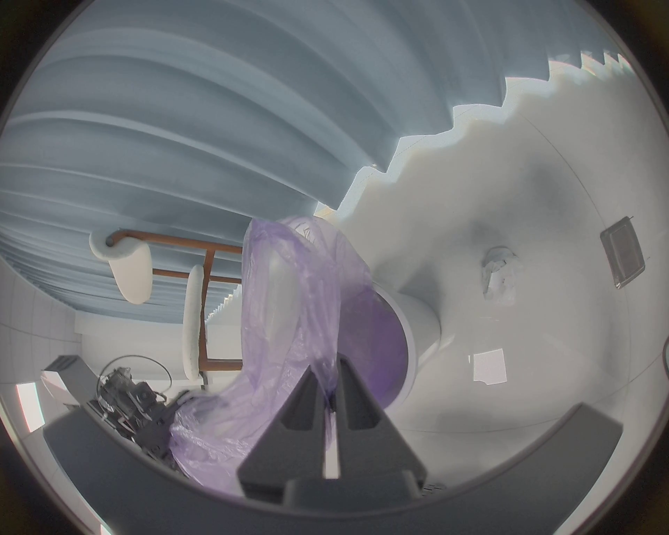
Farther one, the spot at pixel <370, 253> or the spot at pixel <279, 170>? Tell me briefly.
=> The spot at pixel <370, 253> is further.
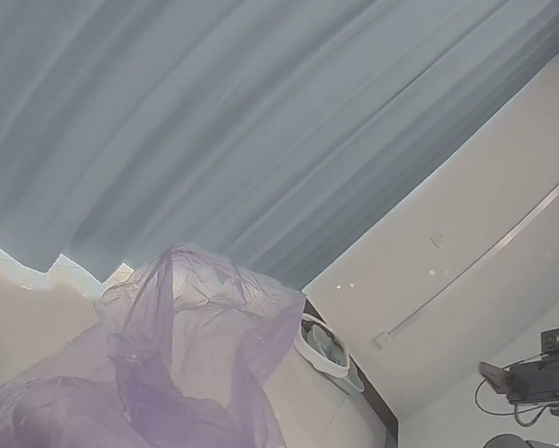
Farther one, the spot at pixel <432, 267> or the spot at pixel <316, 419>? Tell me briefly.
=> The spot at pixel <432, 267> is further.
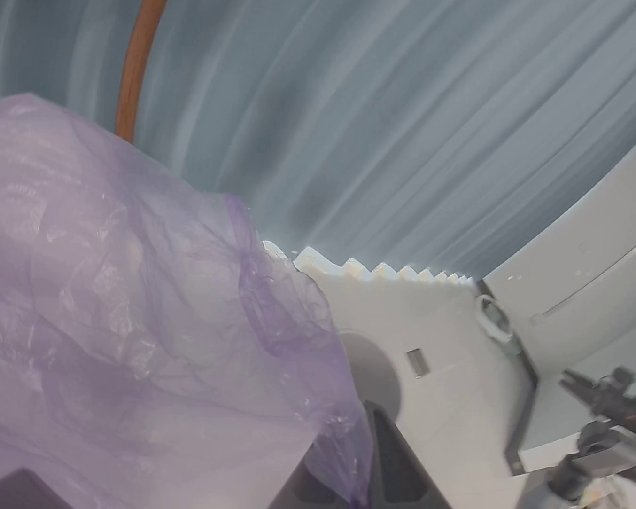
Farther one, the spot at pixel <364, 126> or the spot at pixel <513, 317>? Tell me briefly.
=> The spot at pixel <513, 317> is further.
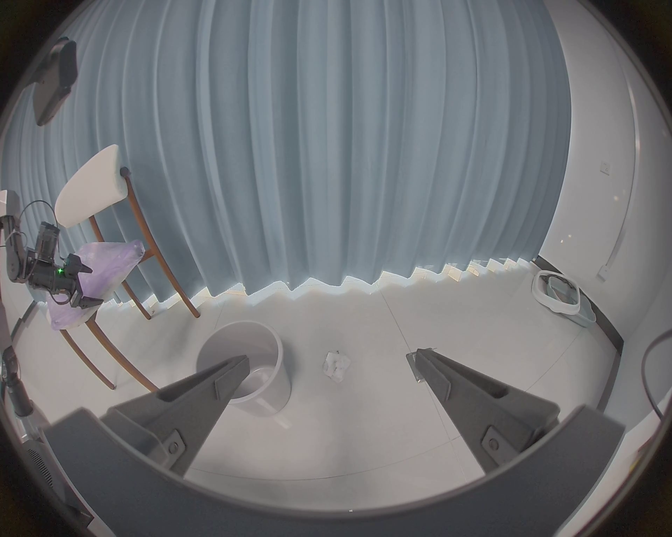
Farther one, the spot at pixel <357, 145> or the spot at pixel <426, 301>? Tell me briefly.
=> The spot at pixel <426, 301> is further.
